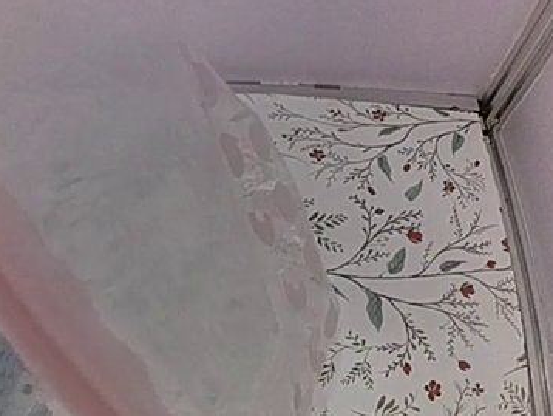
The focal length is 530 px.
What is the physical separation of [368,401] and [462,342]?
108 millimetres

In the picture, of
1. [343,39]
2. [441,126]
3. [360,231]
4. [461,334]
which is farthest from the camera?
[441,126]

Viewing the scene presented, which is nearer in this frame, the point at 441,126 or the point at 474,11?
the point at 474,11

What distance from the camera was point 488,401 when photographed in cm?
43.4

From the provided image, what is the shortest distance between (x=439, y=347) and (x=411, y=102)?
281mm

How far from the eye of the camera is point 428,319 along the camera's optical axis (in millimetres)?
466

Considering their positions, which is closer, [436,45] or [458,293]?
[458,293]

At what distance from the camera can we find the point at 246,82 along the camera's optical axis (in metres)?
0.583

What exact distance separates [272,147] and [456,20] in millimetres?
239

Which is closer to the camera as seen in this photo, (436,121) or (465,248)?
(465,248)

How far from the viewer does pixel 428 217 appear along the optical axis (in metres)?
0.516

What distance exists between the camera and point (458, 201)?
0.529 meters

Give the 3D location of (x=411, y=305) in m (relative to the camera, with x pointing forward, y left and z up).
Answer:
(0.470, -0.125, -0.088)

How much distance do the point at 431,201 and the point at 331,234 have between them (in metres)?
0.115

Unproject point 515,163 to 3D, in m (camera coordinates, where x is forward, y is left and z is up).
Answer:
(0.577, -0.280, 0.055)

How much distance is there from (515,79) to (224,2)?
336 mm

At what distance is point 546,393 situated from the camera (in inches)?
17.51

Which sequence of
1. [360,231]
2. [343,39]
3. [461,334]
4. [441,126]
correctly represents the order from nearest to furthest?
[461,334] < [360,231] < [343,39] < [441,126]

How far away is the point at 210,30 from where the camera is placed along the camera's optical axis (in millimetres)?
517

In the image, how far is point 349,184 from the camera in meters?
0.523

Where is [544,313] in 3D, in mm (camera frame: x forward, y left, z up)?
(486, -276, -103)

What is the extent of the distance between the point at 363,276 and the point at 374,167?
0.120m

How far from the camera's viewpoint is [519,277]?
1.648 feet
